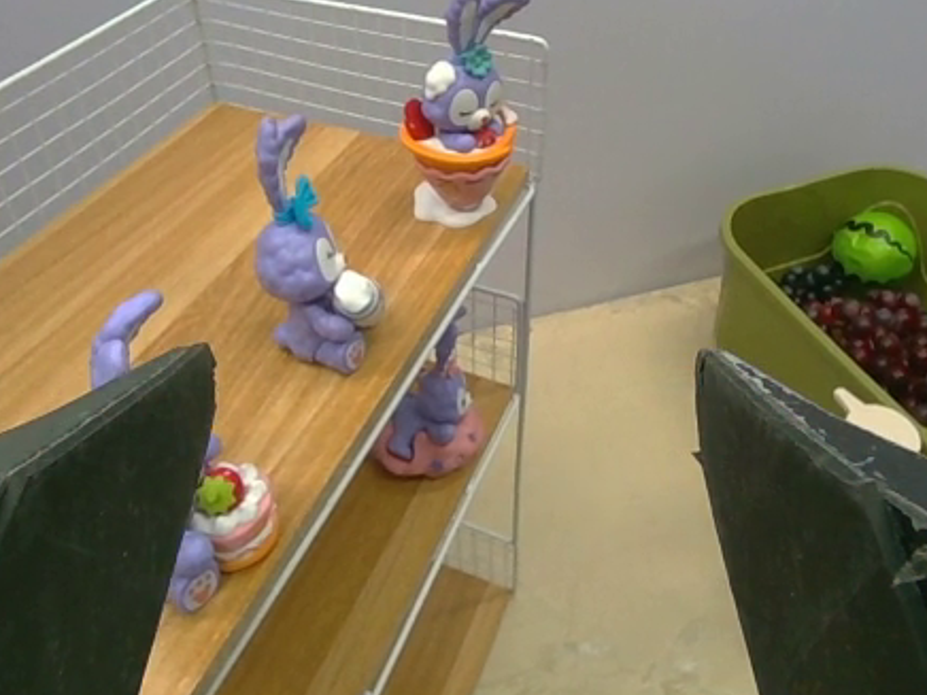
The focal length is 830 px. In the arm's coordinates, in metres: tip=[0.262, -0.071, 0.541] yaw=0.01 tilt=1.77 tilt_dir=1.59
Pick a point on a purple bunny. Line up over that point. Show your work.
Purple bunny: at (462, 94)
Going straight down, the gripper lands at: (457, 690)
Gap right in the image ≈ -0.004 m
Gap up in the image ≈ 0.199 m
Image right, in the arm's axes = (cos(yaw), sin(yaw)) = (cos(0.01), sin(0.01)) = (1.000, 0.010)
Image up, in the arm's axes = (-sin(yaw), cos(yaw)) = (-0.010, 1.000)
Move = gap right * image right + gap up * image up = -0.004 * (1.000, 0.010) + 0.199 * (-0.010, 1.000) = (-0.006, 0.199) m
Target = tip + move = (0.262, -0.071) + (-0.006, 0.199) = (0.256, 0.128) m
Distance to move = sqrt((-0.006)^2 + 0.199^2) = 0.199 m
Lined up before the move (within 0.02 m)? 0.199 >= 0.02, so no
